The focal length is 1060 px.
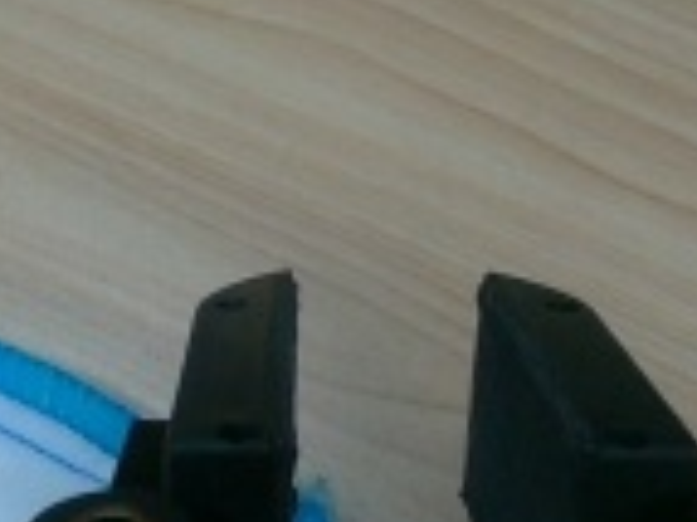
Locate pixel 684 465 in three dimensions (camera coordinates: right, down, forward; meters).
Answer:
(0.023, 0.014, 0.074)

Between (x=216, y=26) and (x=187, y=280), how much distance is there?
0.058m

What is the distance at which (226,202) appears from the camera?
0.596ft

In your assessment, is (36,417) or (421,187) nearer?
(36,417)

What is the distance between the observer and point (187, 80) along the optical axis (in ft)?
0.644

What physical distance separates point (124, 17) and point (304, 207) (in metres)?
0.056

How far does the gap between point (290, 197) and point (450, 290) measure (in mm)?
32

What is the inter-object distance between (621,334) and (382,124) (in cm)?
5.6

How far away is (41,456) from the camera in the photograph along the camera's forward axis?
0.461ft

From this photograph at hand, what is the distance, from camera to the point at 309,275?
17.5cm

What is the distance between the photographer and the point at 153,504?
0.074 m

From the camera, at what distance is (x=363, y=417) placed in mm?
161

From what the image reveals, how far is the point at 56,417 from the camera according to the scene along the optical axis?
143 millimetres

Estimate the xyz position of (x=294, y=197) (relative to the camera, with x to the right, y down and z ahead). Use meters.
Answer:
(-0.010, -0.011, 0.183)

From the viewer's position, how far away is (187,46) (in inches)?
7.91

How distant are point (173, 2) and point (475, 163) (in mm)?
68

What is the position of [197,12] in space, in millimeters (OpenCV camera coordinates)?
(-30, -48, 206)

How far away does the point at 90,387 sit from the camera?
0.146m

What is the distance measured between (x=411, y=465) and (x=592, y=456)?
0.278 ft
